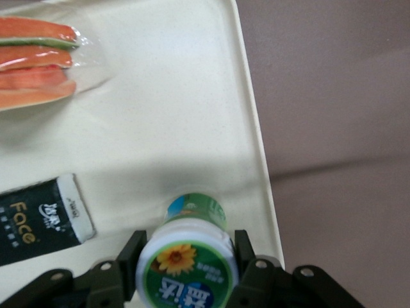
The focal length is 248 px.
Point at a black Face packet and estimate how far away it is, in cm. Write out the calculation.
Location: (38, 221)
Opposite edges: (29, 186), (49, 252)
Size in the image = √((49 − 29)² + (252 − 186)²) = 69 px
Real size ≈ 5.2 cm
Distance from the camera = focal length × real size ÷ size in the image = 248 × 5.2 ÷ 69 = 18.7 cm
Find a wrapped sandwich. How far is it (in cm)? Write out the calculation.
Location: (38, 61)
Opposite edges: (39, 20), (39, 103)
Size in the image = 103 − 20 = 83 px
Real size ≈ 5.3 cm
Distance from the camera = focal length × real size ÷ size in the image = 248 × 5.3 ÷ 83 = 15.8 cm
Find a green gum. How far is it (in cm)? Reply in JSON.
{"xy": [188, 257], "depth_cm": 12.3}
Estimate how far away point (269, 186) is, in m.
0.202
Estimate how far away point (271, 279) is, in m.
0.095
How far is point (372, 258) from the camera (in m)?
0.212
